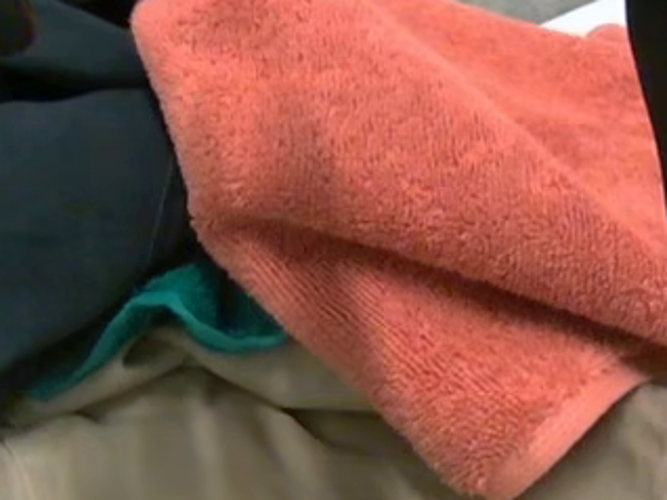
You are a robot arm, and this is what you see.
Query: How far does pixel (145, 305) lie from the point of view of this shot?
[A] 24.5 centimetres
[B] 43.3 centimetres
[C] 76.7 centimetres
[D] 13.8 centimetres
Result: A
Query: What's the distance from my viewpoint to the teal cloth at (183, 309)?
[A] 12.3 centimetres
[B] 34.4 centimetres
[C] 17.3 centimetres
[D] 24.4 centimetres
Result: D
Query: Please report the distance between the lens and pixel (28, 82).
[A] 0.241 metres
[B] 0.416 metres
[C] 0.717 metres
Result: A
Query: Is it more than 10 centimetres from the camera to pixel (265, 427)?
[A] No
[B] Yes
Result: B
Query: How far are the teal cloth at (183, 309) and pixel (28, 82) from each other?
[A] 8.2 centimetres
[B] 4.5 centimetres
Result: A
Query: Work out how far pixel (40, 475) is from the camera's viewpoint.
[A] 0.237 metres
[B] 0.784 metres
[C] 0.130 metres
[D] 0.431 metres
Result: A
